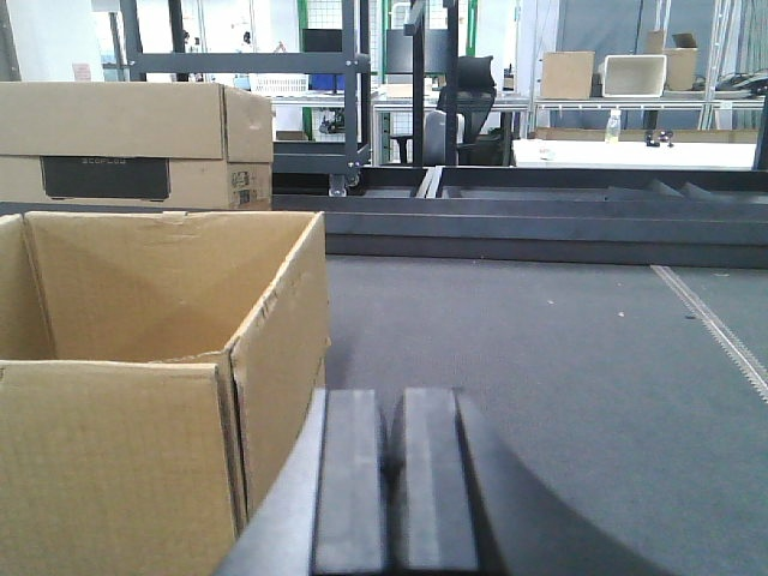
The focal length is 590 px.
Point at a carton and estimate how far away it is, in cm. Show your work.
Pixel: (180, 144)
Edge pixels: (136, 83), (136, 204)
Size in the image = 204 - 83 = 121 px
Actual size ≈ 22.6 cm
Distance = focal length × actual size / size in the image = 590 × 22.6 / 121 = 110.2 cm
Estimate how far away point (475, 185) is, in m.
1.778
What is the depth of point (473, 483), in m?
0.080
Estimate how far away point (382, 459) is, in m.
0.087
